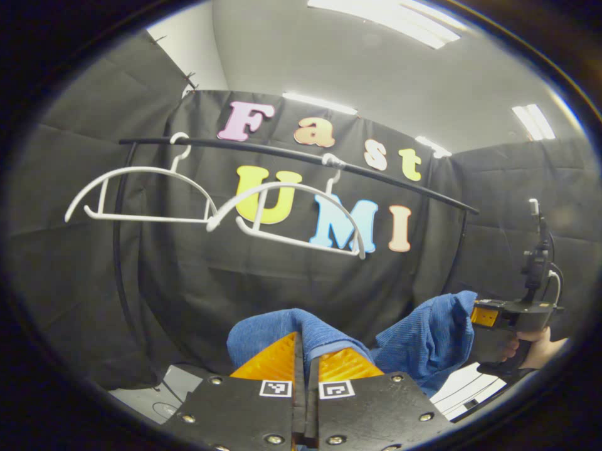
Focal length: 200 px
Operator: Can you tell how much farther the camera is from the spot at (430, 166) than from the spot at (383, 329)?
A: 17.7 centimetres
B: 33.2 centimetres
C: 9.5 centimetres
Robot: A
Operator: Can you tell how much farther the camera is from the spot at (385, 254) than from the spot at (210, 289)?
A: 45.8 centimetres
B: 23.8 centimetres
Robot: B
Operator: Can you tell how much farther the camera is from the spot at (417, 279) than from the spot at (190, 292)?
A: 19.9 centimetres
B: 30.7 centimetres
C: 12.9 centimetres
Robot: B
Operator: Distance from camera to the spot at (167, 181): does it exceed 110 centimetres?
A: No
B: Yes
Robot: A
Operator: Using depth, how far is the spot at (430, 166) from the spot at (383, 329)?
A: 78.4 centimetres
B: 140.3 centimetres
Robot: B
